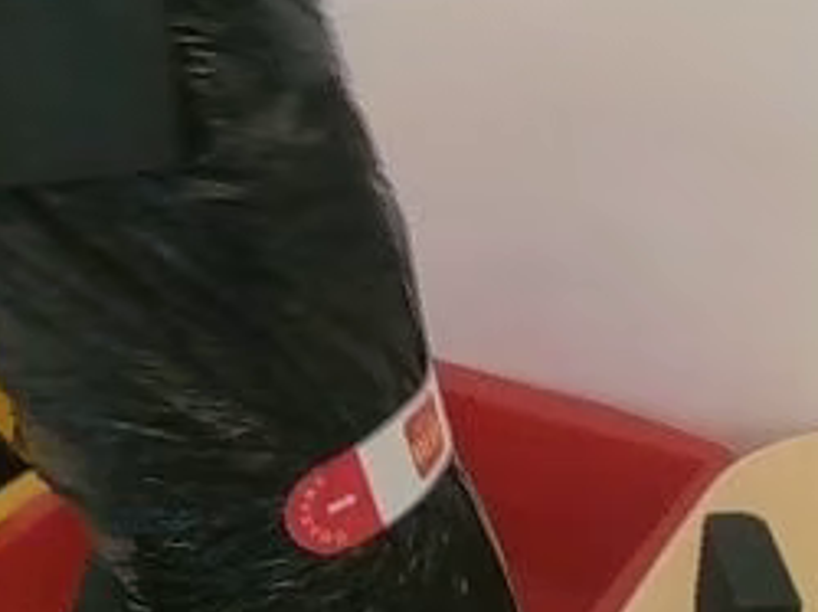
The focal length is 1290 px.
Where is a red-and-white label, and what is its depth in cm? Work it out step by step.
Location: (355, 495)
Opposite edges: (299, 541), (446, 421)
Span in the image = √((446 - 299)² + (541 - 421)²) = 190 px
Actual span ≈ 2.1 cm
Depth = focal length × actual span / span in the image = 1290 × 2.1 / 190 = 14.3 cm
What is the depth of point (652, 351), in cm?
41.9
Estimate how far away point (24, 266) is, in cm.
11.9
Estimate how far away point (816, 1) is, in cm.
34.3
